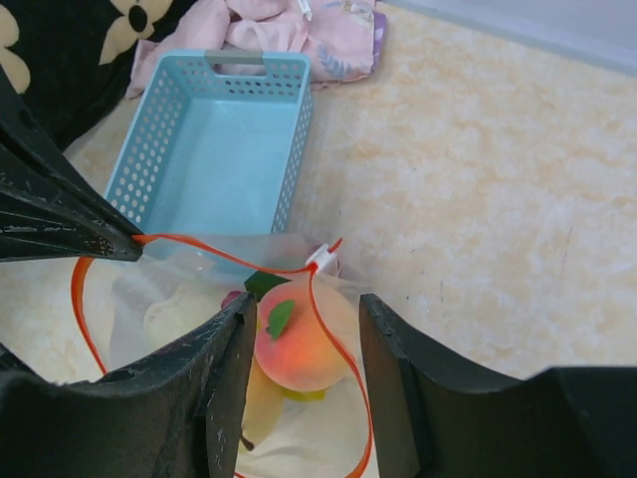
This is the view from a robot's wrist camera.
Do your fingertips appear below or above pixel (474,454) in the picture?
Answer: In the picture, the fingertips are above pixel (474,454).
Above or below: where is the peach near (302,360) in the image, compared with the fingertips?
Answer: In the image, the peach near (302,360) is below the fingertips.
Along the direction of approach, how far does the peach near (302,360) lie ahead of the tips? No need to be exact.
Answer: Estimated 0.02 metres.
